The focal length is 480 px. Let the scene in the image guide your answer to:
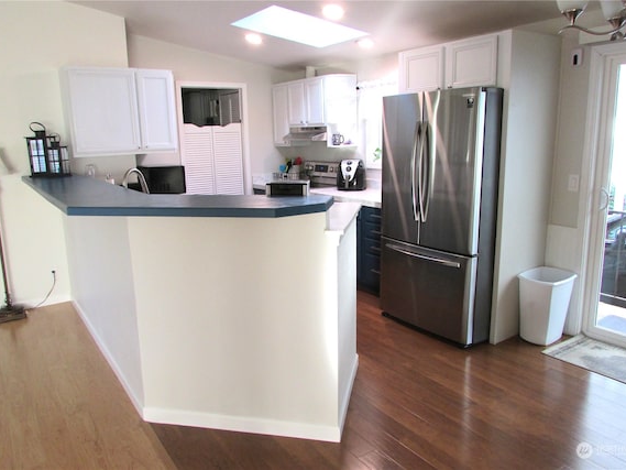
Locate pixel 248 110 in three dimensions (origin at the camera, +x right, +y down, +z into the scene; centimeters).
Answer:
(-76, -145, 556)

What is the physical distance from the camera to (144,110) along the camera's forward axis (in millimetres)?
4251

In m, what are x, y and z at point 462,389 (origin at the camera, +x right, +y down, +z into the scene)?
(0.89, 0.92, 2.85)

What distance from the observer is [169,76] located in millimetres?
4301

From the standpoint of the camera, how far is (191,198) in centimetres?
239

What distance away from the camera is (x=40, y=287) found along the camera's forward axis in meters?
4.31

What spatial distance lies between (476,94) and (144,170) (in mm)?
3179

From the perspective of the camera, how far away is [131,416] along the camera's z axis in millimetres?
2562

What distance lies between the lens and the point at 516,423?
2.50m

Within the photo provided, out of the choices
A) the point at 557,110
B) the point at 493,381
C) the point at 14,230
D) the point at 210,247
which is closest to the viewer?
the point at 210,247

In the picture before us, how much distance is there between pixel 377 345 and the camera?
3.44 m

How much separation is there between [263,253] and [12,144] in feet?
9.84

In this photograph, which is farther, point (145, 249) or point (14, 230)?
point (14, 230)

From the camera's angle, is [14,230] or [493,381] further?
[14,230]

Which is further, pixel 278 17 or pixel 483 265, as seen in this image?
pixel 278 17

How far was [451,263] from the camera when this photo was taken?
334 cm

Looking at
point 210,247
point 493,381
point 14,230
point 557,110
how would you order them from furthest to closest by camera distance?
point 14,230 → point 557,110 → point 493,381 → point 210,247

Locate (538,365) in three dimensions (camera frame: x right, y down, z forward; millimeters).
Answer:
(1465, 851, 3122)

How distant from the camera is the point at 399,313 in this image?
380 cm

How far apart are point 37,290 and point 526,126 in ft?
14.0

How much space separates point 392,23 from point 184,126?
258cm

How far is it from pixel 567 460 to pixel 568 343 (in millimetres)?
1402

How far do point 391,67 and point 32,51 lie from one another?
3.16 metres
